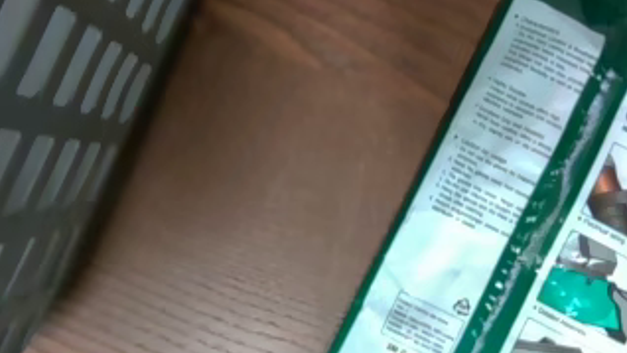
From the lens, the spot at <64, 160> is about 0.233 m away.
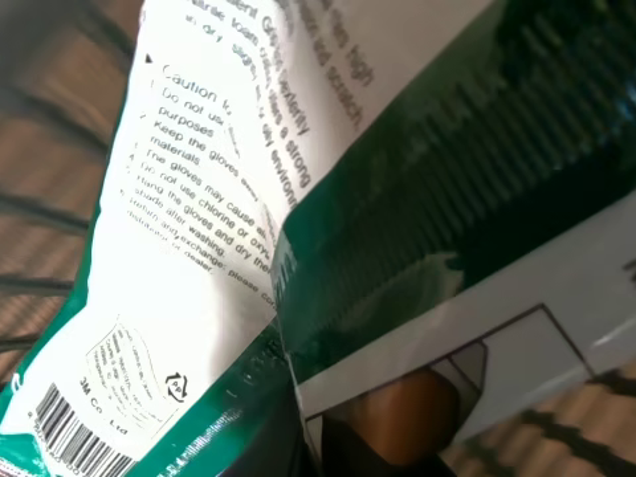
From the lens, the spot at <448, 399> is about 0.064 m away.
